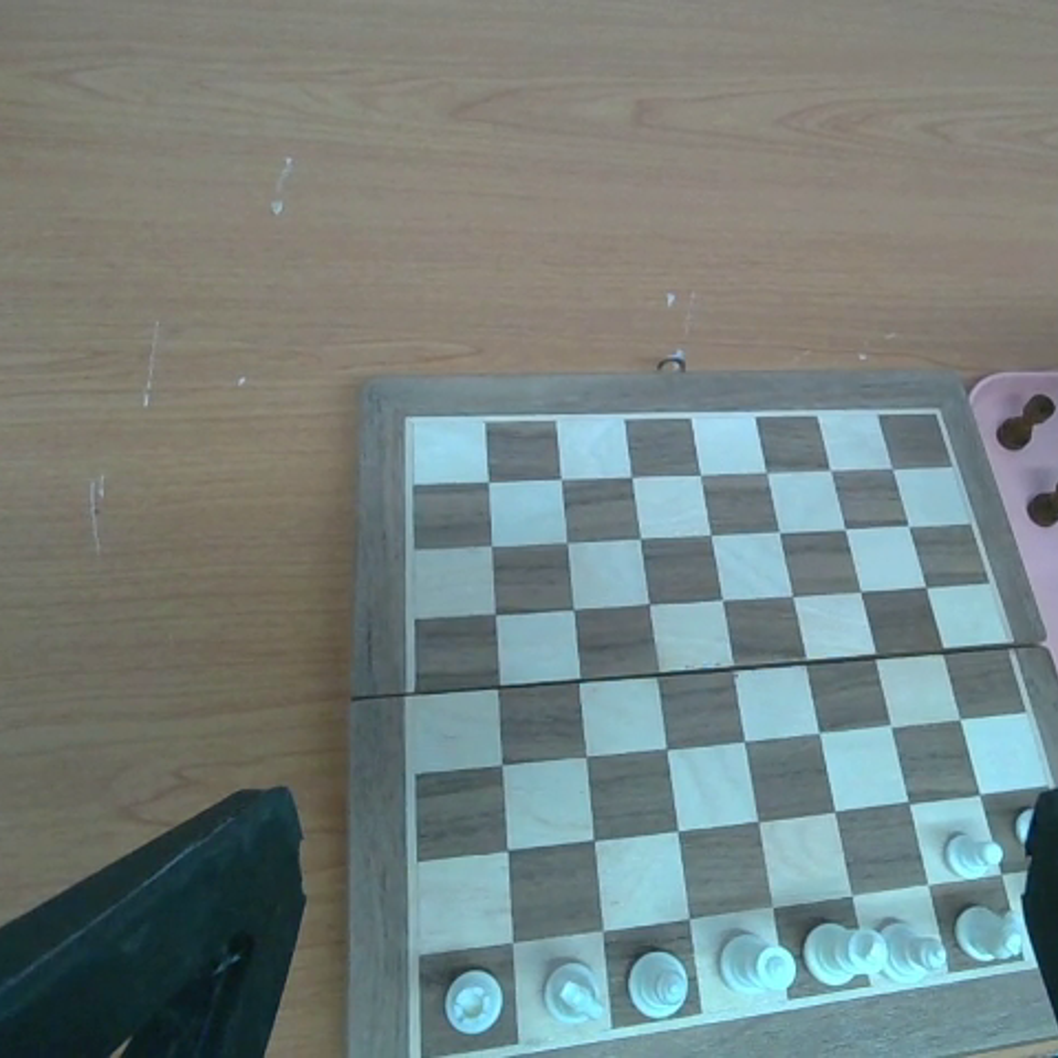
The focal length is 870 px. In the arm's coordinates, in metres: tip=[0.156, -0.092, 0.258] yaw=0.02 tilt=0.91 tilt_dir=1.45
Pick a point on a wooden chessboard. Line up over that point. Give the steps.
Wooden chessboard: at (691, 684)
Spot straight below the gripper: (550, 924)
Error right in the image ≈ 0.050 m
Error up in the image ≈ 0.087 m
Image right, in the arm's axes = (cos(yaw), sin(yaw)) = (cos(0.02), sin(0.02)) = (1.000, 0.020)
Image up, in the arm's axes = (-sin(yaw), cos(yaw)) = (-0.020, 1.000)
Move = error right × image right + error up × image up = 0.050 × (1.000, 0.020) + 0.087 × (-0.020, 1.000) = (0.048, 0.088) m
Goal = tip + move = (0.156, -0.092) + (0.048, 0.088) = (0.204, -0.004) m
Length of the move = √(0.048² + 0.088²) = 0.100 m
Already lined up (within 0.02 m)? 0.100 ≥ 0.02, so no
